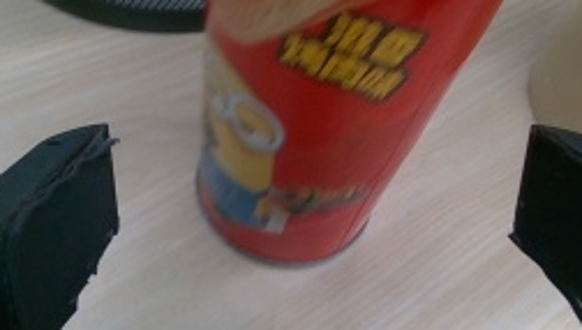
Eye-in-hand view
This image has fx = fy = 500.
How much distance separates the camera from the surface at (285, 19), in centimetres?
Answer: 9.6 cm.
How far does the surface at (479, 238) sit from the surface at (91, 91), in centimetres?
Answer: 17.2 cm.
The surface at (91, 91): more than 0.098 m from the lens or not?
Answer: Yes.
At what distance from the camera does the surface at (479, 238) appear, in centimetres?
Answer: 20.5 cm.
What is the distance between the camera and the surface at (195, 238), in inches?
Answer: 7.2 in.
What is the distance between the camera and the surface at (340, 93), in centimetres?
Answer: 10.9 cm.
